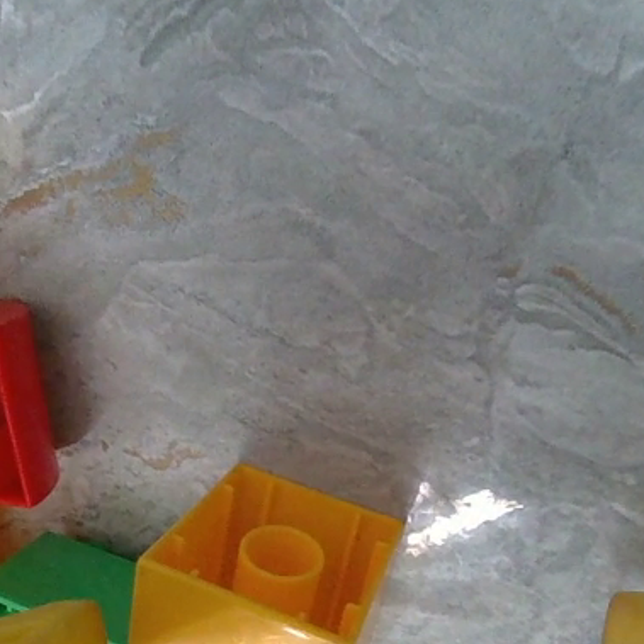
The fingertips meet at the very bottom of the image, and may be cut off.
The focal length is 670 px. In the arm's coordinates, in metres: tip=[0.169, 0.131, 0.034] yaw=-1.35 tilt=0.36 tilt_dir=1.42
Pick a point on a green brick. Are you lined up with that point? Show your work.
Green brick: at (58, 566)
Going straight down, the gripper lands at: (356, 630)
Offset right in the picture ≈ -0.062 m
Offset up in the picture ≈ -0.008 m, ignoring height (the point only appears above the landing spot because of the viewpoint)
Picture right, in the arm's axes = (cos(yaw), sin(yaw)) = (cos(-1.35), sin(-1.35)) = (0.219, -0.976)
Picture up, in the arm's axes = (-sin(yaw), cos(yaw)) = (0.976, 0.219)
Move = offset right * picture right + offset up * picture up = -0.062 * (0.219, -0.976) + (-0.008) * (0.976, 0.219) = (-0.021, 0.059) m
New position = tip + move = (0.169, 0.131) + (-0.021, 0.059) = (0.148, 0.190) m
Length of the move = sqrt((-0.021)^2 + 0.059^2) = 0.063 m
Lined up (within 0.02 m)? 0.063 >= 0.02, so no
